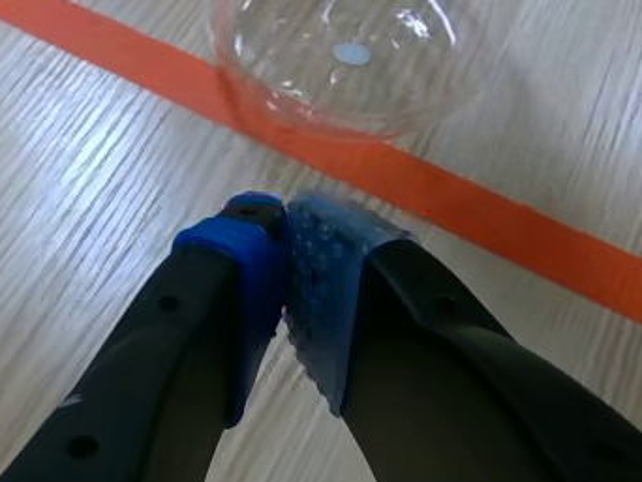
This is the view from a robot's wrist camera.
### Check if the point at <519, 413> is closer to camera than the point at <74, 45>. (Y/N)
Y

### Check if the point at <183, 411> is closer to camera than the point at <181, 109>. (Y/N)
Y

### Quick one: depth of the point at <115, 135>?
approx. 9.0 inches

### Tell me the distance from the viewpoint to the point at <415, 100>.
approx. 9.5 inches

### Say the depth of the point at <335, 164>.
approx. 9.1 inches

